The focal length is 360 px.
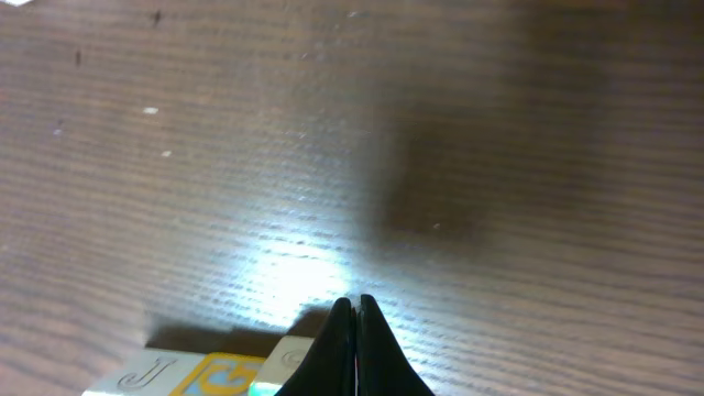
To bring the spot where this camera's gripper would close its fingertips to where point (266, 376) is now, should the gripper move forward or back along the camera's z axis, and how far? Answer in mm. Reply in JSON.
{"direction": "forward", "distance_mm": 23}

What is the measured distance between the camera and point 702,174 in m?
0.113

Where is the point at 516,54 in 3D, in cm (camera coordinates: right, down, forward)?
(5.6, -4.7, 11.8)

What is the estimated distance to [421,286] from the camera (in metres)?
0.129

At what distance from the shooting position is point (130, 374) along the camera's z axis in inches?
5.12

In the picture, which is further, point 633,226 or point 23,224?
point 23,224

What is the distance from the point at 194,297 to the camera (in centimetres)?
14.3

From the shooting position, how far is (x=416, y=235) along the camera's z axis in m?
0.128

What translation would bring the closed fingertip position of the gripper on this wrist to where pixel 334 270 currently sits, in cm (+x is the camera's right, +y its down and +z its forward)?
(-0.5, -0.7, 3.8)

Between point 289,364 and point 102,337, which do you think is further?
point 102,337

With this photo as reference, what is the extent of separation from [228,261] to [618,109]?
0.147 metres

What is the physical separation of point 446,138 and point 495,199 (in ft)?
0.089

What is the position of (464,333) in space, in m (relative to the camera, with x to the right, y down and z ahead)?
(0.042, 0.050, 0.128)

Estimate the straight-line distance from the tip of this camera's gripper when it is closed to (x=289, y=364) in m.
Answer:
0.041

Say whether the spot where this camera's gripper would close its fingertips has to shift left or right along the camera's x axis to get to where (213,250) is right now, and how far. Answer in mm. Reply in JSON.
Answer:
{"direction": "left", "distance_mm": 53}

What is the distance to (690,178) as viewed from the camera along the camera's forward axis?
11.4 centimetres

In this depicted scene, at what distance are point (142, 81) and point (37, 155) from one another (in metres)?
0.058

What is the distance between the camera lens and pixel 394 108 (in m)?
0.125

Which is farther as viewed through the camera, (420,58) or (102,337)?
(102,337)

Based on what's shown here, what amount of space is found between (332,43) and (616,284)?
0.128m

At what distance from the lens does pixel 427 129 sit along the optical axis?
124mm

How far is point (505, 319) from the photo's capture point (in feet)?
0.412

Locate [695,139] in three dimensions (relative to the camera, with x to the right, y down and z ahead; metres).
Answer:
(0.110, -0.018, 0.112)

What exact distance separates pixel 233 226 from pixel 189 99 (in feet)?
0.168

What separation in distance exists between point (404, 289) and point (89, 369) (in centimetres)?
14.1
